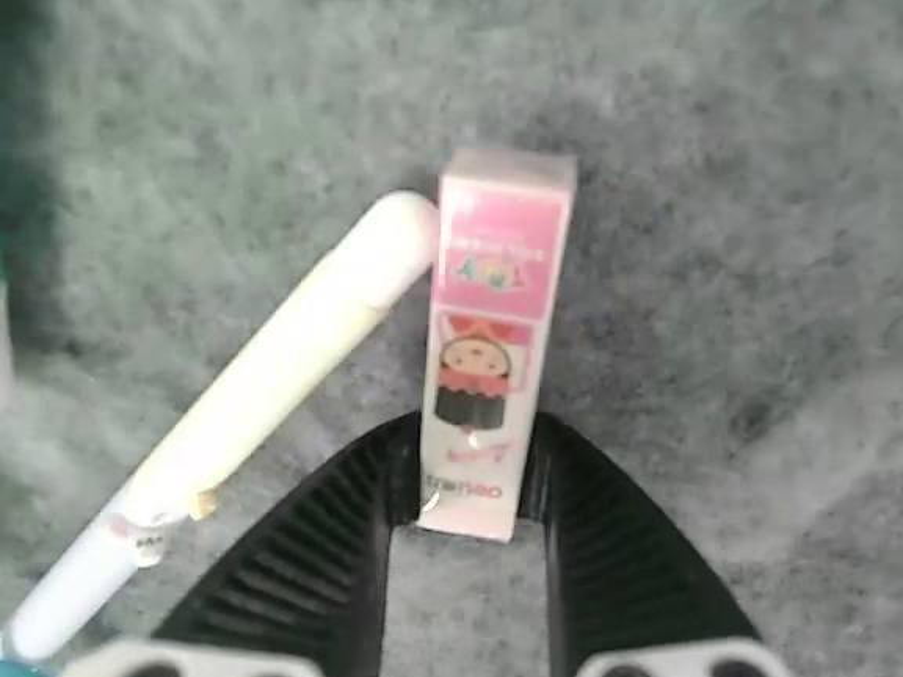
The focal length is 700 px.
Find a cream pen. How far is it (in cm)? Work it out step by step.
Position in the image: (257, 412)
Endpoints: (194, 403), (250, 453)
Size in pixels = sqrt((250 - 194)^2 + (453 - 403)^2) = 75 px
Physical size ≈ 1.2 cm
Distance = focal length * physical size / size in pixels = 700 * 1.2 / 75 = 11.2 cm
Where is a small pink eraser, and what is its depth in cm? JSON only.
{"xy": [491, 340], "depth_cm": 9.5}
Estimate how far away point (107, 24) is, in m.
0.092
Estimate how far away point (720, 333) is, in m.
0.106
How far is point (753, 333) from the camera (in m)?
0.106
